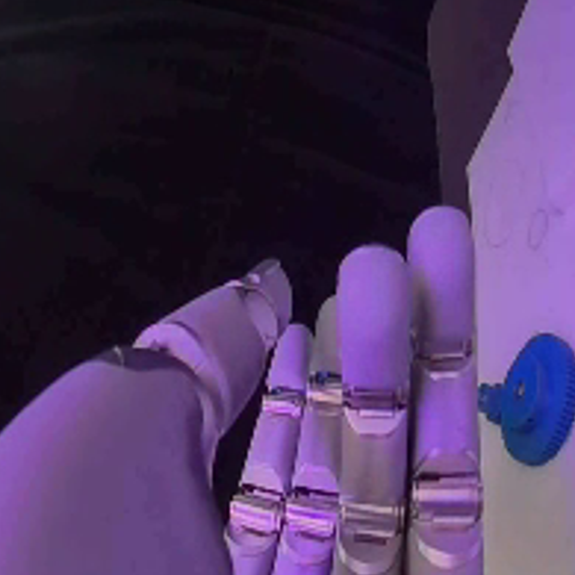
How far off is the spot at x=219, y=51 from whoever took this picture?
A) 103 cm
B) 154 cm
A)

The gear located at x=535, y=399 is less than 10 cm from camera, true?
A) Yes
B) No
B)

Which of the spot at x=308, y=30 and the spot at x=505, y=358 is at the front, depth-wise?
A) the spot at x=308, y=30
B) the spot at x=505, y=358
B)

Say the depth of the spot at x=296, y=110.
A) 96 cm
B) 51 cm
A)

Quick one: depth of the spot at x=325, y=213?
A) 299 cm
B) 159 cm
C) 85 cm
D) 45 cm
C)

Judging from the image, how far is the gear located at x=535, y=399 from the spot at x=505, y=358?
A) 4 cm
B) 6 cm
B)

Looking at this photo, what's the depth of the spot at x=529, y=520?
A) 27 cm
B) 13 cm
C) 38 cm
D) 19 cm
D)

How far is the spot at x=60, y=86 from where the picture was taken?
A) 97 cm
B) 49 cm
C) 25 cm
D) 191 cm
A)

